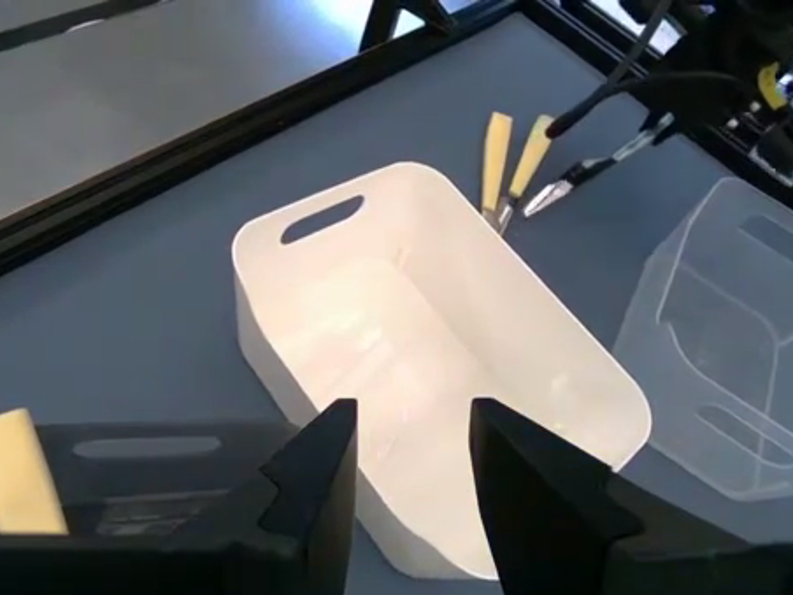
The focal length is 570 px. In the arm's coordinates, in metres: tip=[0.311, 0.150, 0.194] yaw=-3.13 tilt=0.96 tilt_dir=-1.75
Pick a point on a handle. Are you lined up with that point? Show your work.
Handle: at (539, 141)
Spot straight below the gripper: (271, 585)
Error right in the picture ≈ 0.193 m
Error up in the picture ≈ 0.352 m
Picture right, in the arm's axes = (cos(yaw), sin(yaw)) = (cos(-3.13), sin(-3.13)) = (-1.000, -0.012)
Picture up, in the arm's axes = (-sin(yaw), cos(yaw)) = (0.012, -1.000)
Move = error right × picture right + error up × picture up = 0.193 × (-1.000, -0.012) + 0.352 × (0.012, -1.000) = (-0.189, -0.354) m
New position = tip + move = (0.311, 0.150) + (-0.189, -0.354) = (0.122, -0.204) m
Length of the move = √((-0.189)² + (-0.354)²) = 0.401 m
Lined up (within 0.02 m)? 0.401 ≥ 0.02, so no
